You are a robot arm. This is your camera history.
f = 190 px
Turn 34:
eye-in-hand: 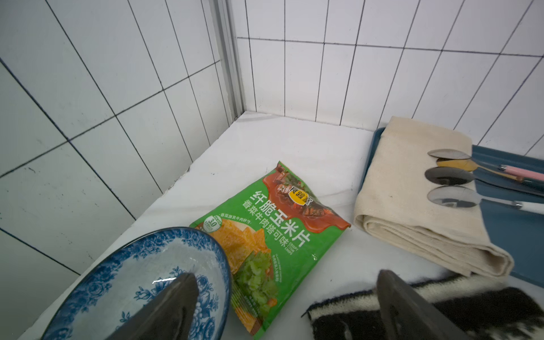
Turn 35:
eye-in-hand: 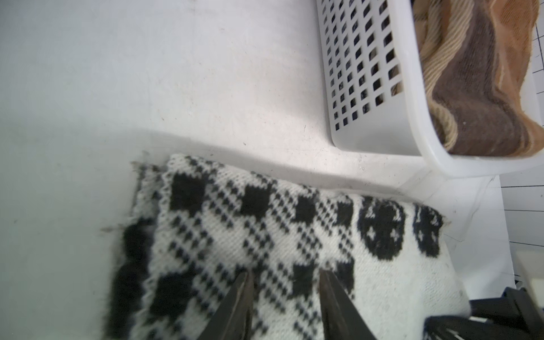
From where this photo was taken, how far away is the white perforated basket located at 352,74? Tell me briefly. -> 15.6 centimeters, roughly.
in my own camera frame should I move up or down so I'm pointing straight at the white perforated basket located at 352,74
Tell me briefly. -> Up, in the camera frame.
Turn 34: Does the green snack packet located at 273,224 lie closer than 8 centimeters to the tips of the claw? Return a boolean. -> False
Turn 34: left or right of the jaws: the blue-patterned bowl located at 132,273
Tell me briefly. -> I'd say left.
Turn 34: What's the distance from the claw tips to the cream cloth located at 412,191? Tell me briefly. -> approx 23.2 centimeters
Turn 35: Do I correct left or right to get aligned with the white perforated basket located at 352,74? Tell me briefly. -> Right.
